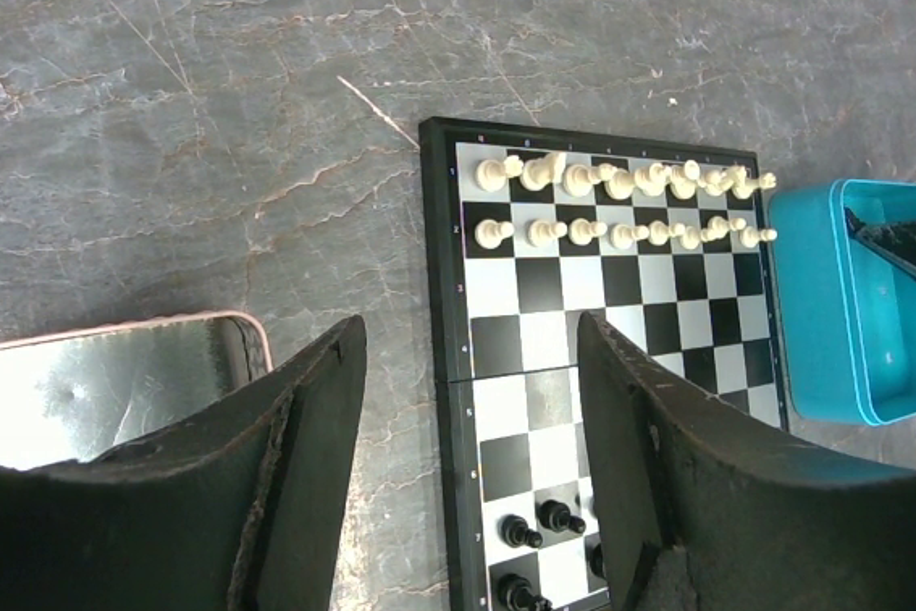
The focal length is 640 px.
the black pawn at x=556, y=518 lateral displacement relative to the gripper (cm; count right as positive):
4.5
end effector tip to the chessboard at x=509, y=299 distance (cm):
20.3
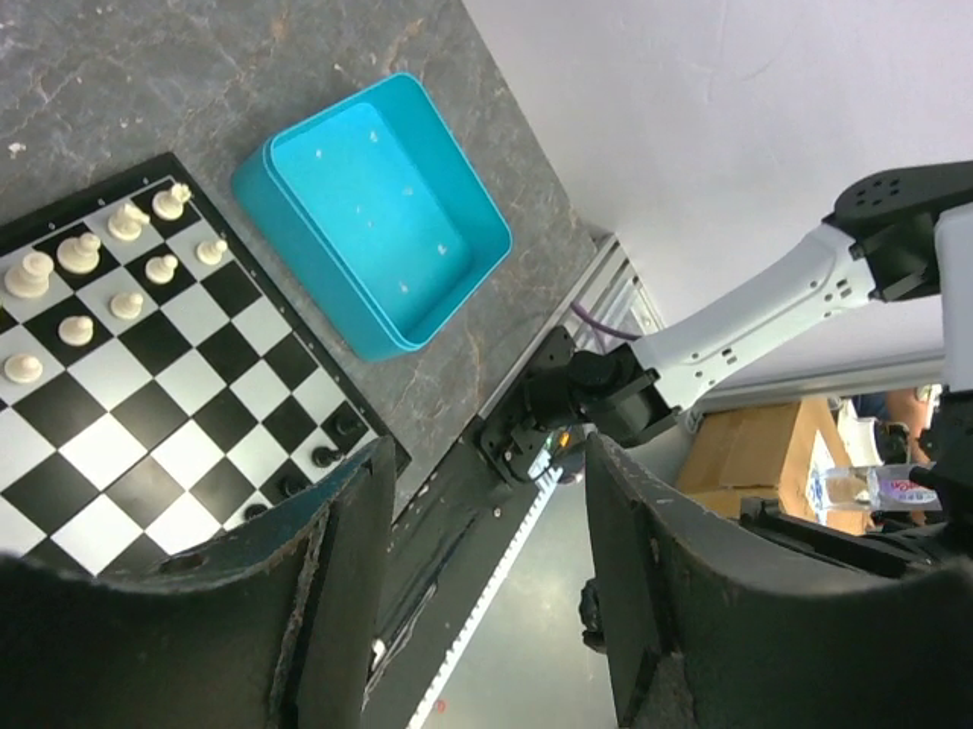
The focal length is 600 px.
the chessboard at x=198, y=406 lateral displacement relative to the gripper (cm; count right as positive):
-18.5
end effector tip to the blue tray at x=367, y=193 distance (cm):
42.3
